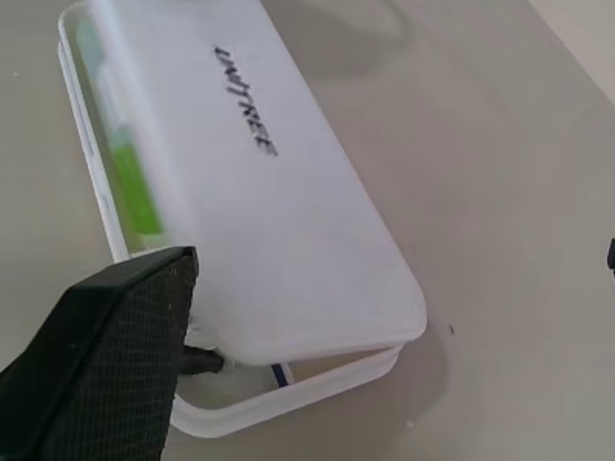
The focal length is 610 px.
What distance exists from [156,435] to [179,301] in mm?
21

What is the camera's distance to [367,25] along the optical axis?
0.335m

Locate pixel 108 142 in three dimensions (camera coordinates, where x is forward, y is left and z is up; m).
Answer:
(0.239, 0.075, 0.034)

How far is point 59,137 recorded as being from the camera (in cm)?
25.4

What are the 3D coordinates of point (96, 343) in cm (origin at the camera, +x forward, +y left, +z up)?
(6.8, 2.3, -1.2)

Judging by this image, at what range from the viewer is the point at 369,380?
0.214 metres

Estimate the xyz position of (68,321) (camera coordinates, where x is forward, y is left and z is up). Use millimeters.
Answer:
(72, 27, -10)

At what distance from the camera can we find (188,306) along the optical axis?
101mm

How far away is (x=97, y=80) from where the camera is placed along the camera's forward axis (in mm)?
251

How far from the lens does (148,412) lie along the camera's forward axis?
8.1cm

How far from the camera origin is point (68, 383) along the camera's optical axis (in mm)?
63

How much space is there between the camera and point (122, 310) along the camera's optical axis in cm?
7.5

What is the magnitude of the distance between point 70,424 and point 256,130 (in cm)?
17.5

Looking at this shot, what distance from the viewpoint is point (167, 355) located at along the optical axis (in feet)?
0.292
